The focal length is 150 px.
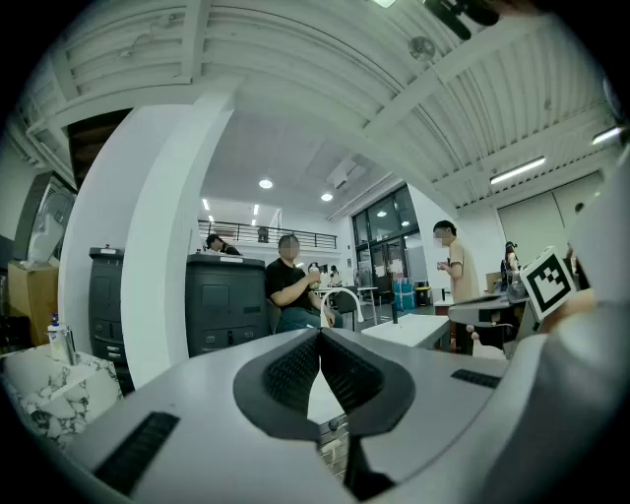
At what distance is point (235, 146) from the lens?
395.4 cm

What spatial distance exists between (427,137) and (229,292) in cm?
279.9

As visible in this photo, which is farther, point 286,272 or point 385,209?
point 385,209

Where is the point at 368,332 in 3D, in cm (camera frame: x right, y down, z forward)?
(38.4, 57.8, 100.1)

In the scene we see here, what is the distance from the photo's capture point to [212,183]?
5.036 m

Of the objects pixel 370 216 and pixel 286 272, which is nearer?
pixel 286 272

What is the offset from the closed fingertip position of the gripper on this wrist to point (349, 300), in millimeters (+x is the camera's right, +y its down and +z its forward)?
(515, 678, 2157)

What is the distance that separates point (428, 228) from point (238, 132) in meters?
6.661

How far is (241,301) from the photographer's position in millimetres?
841

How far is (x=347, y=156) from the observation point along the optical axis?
4.695 metres

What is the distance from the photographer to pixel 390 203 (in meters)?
5.618

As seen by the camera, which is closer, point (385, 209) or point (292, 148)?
point (292, 148)

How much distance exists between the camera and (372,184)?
18.004 ft

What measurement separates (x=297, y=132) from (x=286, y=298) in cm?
493.6

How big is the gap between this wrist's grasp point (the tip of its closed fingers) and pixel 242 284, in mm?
905

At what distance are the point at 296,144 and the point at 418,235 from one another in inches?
204.70

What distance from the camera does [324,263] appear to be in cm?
745.4

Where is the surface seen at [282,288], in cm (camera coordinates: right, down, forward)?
(-29.0, 28.6, 120.2)

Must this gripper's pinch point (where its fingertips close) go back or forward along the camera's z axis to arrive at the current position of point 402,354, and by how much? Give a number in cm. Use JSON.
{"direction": "back", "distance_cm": 5.2}

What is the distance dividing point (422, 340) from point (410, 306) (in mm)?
3666

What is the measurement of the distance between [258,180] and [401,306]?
682.5 centimetres

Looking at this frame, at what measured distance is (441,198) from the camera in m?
2.554

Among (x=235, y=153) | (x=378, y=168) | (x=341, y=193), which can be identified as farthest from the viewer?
(x=341, y=193)

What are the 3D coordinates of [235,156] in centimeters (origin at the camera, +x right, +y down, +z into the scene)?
(-284.9, -347.4, 428.3)

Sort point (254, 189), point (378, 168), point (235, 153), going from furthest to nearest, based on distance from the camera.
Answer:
point (254, 189)
point (378, 168)
point (235, 153)

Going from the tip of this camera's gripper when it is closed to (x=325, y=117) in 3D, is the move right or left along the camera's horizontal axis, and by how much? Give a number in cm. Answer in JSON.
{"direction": "right", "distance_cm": 7.6}

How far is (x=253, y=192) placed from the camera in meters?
5.939
